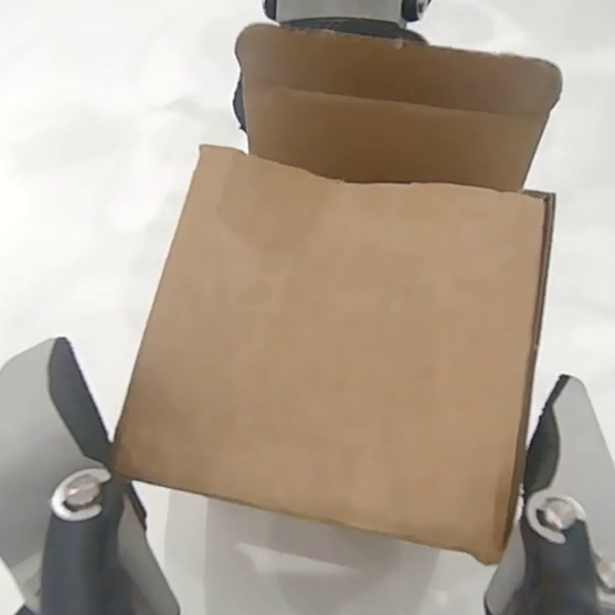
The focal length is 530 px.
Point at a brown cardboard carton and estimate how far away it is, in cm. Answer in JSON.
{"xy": [339, 345], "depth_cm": 11.0}
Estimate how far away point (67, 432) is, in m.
0.091
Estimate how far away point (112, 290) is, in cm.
23.0
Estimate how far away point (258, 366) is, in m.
0.107
